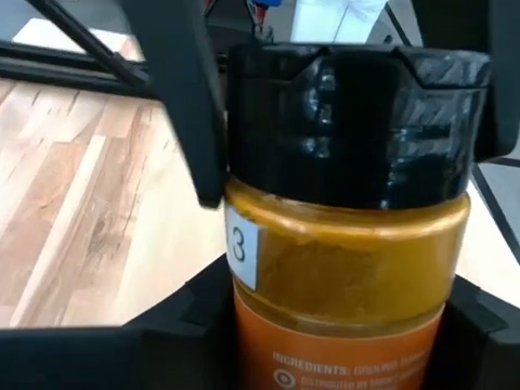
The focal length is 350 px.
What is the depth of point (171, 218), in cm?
43.6
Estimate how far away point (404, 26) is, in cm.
290.4
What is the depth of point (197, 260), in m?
0.408
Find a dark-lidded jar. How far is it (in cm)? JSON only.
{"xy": [353, 117], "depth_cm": 5.0}
